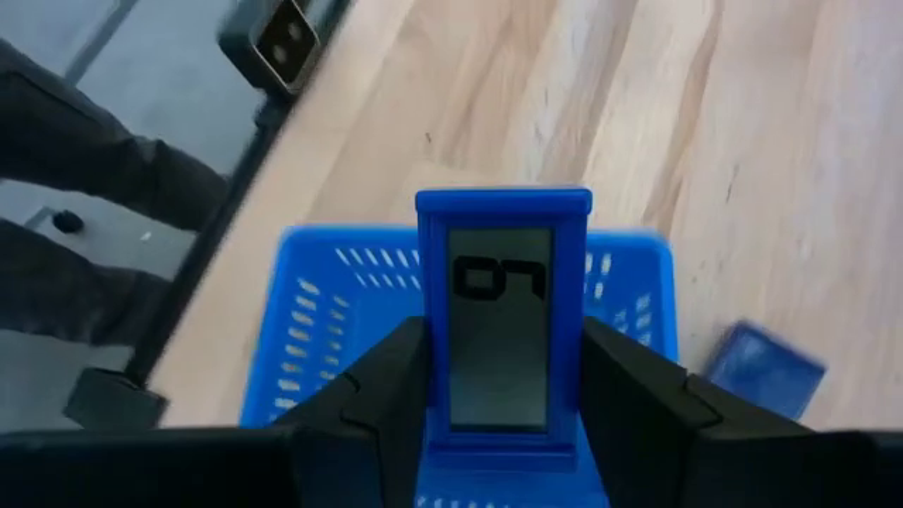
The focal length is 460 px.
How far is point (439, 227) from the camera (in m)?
0.09
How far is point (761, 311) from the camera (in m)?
0.20
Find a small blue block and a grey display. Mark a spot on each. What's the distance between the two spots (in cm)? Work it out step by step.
Small blue block: pixel (766, 373), depth ~ 17.7 cm
Grey display: pixel (500, 258), depth ~ 9.1 cm
Difference across the image ~ 12.2 cm
Depth difference = 17.7 - 9.1 = 8.6 cm
Total distance = sqrt(difference across the image**2 + depth difference**2) = sqrt(12.2**2 + 8.6**2) = 14.9 cm
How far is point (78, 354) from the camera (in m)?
1.18
